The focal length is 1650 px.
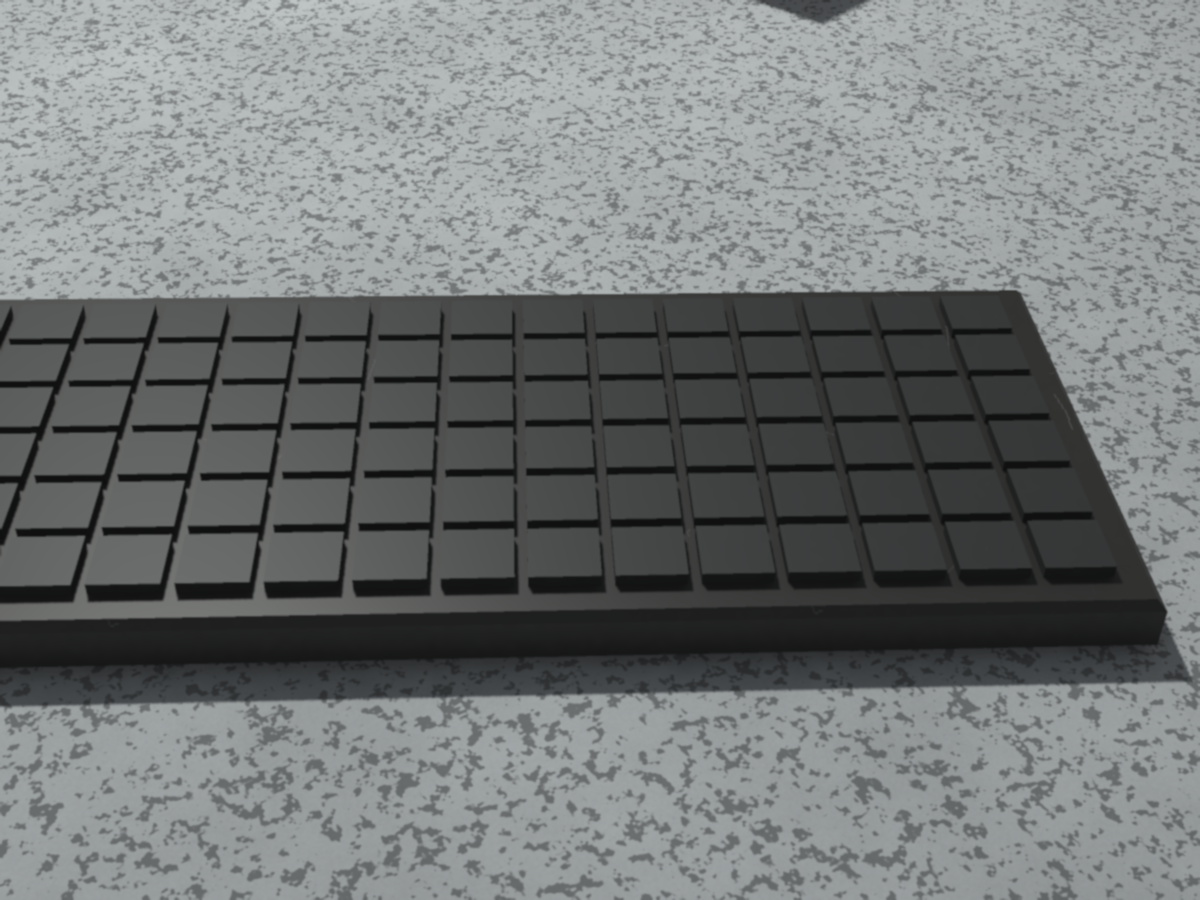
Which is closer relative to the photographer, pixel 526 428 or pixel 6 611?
pixel 6 611

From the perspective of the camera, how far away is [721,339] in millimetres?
433

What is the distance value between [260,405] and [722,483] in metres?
0.115

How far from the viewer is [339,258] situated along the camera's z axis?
1.621 feet

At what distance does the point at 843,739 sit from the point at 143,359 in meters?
0.205

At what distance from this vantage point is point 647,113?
57.4 centimetres

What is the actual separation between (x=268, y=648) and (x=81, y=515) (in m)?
0.056

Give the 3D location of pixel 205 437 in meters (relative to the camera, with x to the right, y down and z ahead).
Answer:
(-0.096, -0.003, 0.401)

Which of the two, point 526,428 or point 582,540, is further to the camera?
point 526,428

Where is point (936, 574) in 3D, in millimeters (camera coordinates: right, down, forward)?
(74, 27, 364)

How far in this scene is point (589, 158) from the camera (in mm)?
547

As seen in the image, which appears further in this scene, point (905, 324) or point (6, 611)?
point (905, 324)

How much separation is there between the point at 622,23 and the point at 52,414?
1.017 feet

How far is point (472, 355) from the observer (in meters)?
0.425

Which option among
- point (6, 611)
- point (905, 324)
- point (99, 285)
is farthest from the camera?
point (99, 285)

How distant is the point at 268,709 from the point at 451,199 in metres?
0.221

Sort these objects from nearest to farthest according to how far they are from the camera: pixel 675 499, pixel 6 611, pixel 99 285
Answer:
1. pixel 6 611
2. pixel 675 499
3. pixel 99 285

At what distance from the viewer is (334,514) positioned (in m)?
0.374

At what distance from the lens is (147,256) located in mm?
493

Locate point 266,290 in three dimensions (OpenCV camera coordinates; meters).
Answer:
(-0.097, -0.046, 0.479)

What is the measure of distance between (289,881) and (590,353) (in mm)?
169

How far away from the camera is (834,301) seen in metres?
0.449

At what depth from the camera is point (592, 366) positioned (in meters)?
0.428
